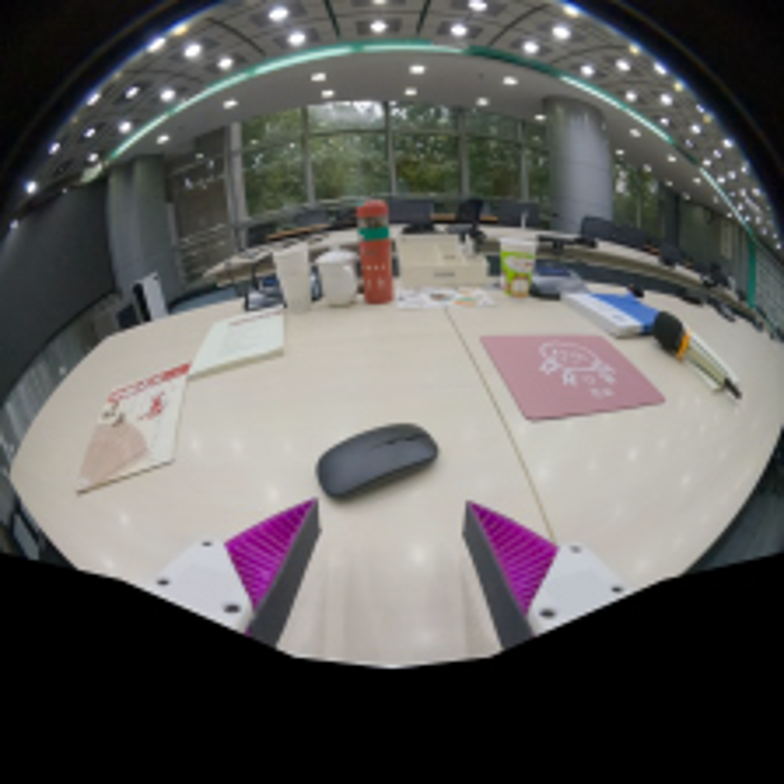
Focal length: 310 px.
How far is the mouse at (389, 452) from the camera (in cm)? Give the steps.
Real size ≈ 10.8 cm
Edges: (318, 481), (429, 436)
Size in the image = √((429 - 318)² + (481 - 436)²) = 120 px
Distance from the camera = focal length × real size / size in the image = 310 × 10.8 / 120 = 27.9 cm
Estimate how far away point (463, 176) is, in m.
4.364
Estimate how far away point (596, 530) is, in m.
0.193
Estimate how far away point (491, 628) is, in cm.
14.7
